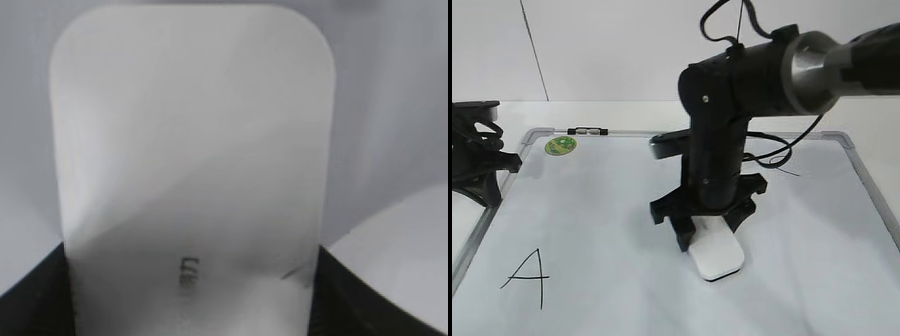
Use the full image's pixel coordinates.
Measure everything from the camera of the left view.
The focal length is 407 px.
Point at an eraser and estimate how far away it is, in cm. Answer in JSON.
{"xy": [191, 143], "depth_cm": 9.0}
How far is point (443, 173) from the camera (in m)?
0.116
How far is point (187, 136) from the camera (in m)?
0.089
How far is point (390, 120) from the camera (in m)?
0.111
